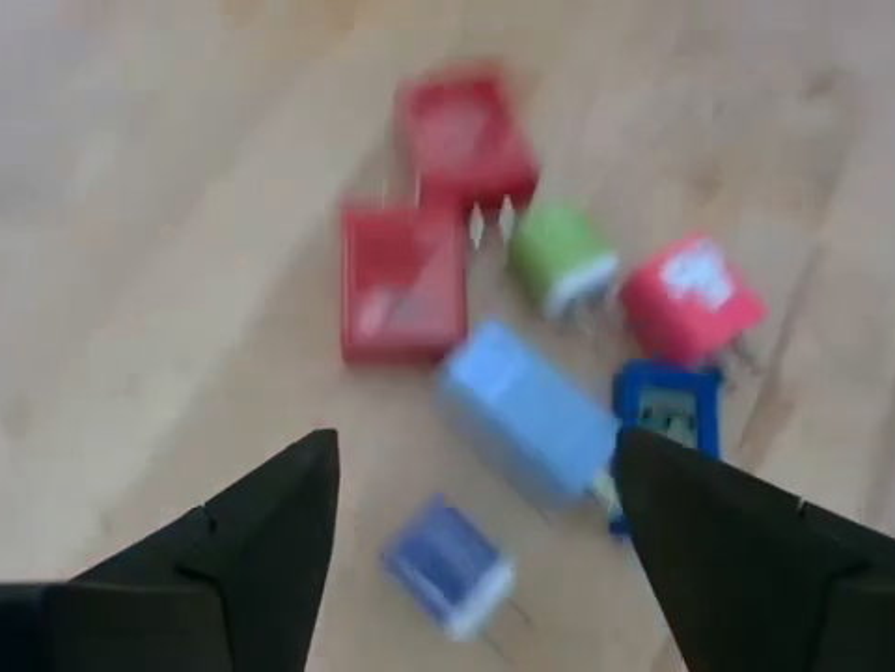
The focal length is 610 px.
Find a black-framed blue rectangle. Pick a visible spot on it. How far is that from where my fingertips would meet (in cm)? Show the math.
Where the fingertips would meet: at (474, 448), depth ~ 11.0 cm
Black-framed blue rectangle: at (666, 404), depth ~ 21.8 cm
Ahead = object depth - fingertip depth = 21.8 - 11.0 = 10.8 cm
Right of the fingertips ~ 8.0 cm
Down from the fingertips ~ 0.3 cm
Straight-line distance = sqrt(ahead**2 + right**2 + down**2) = sqrt(10.8**2 + 8.0**2 + 0.3**2) = 13.4 cm
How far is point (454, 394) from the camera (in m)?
0.186
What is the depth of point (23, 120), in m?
0.261
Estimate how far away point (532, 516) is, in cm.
21.6
